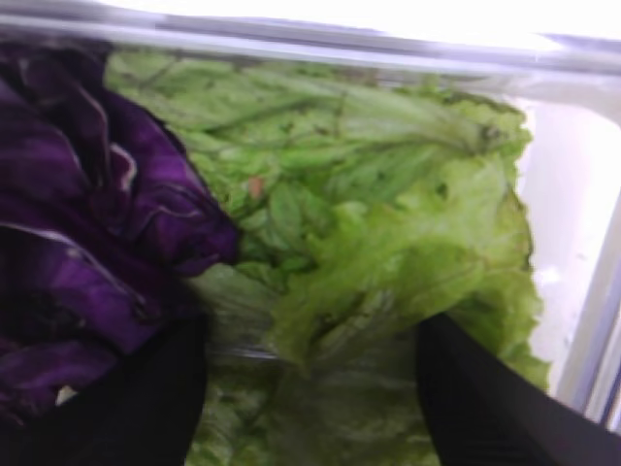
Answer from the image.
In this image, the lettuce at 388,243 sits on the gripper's right.
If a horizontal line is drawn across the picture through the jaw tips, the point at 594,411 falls below it.
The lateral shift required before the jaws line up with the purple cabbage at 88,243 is 5 cm left.
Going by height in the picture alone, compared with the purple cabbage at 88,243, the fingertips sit lower.
